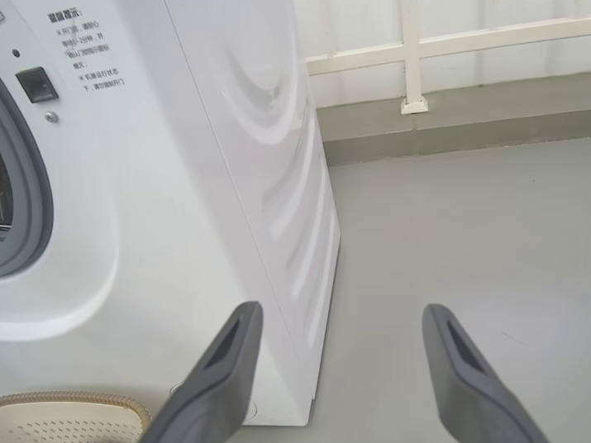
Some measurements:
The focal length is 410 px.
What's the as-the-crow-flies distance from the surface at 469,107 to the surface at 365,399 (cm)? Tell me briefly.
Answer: They're about 80.9 cm apart.
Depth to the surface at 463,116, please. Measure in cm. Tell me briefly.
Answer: Somewhere near 100.2 cm.
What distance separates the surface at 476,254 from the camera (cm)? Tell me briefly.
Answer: Roughly 69.6 cm.
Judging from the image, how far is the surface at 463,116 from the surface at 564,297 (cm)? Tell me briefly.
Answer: 56.5 cm or so.
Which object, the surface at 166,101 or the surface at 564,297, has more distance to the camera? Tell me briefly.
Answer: The surface at 564,297 lies farther out.
